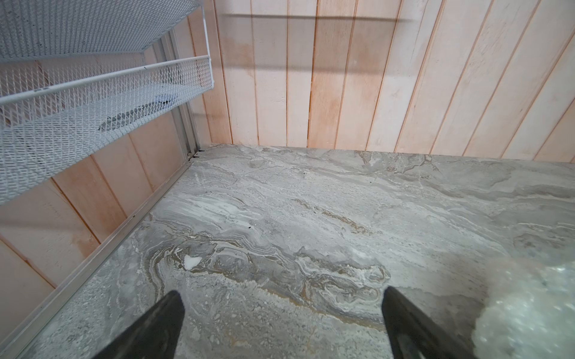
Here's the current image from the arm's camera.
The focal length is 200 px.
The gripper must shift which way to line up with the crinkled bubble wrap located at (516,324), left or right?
Right, I think.
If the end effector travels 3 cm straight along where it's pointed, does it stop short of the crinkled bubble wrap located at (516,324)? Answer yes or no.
no
